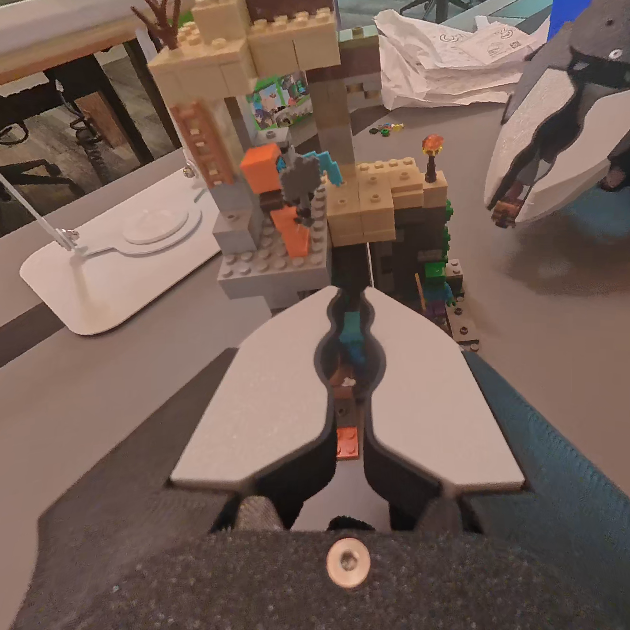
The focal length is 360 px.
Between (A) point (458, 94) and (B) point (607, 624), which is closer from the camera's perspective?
(B) point (607, 624)

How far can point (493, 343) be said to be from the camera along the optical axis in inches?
8.56

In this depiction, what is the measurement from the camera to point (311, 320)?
10.6 cm

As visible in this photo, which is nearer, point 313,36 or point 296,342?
point 296,342

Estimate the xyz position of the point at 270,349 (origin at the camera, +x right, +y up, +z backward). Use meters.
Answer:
(-0.011, -0.009, -0.096)

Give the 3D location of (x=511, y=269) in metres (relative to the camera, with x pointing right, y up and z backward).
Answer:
(0.148, 0.034, -0.252)

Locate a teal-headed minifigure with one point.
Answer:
[352,324]

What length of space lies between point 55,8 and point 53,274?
0.208 metres

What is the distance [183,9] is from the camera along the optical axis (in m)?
0.282

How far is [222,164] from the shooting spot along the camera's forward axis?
14.9 centimetres

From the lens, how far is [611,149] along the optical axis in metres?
0.183

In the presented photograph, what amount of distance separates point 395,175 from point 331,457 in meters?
0.150

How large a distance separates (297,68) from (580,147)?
0.560 ft

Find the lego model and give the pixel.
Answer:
[289,77]

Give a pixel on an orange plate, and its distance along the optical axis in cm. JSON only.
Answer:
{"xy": [347, 442], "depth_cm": 19.7}

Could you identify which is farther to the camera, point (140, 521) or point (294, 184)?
point (294, 184)

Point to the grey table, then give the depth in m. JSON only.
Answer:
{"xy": [619, 398], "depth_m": 0.179}

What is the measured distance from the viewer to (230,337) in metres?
0.268

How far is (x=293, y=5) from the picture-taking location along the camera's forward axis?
0.137 metres

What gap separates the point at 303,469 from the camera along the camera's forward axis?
0.226ft

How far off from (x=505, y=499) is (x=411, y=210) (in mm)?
151
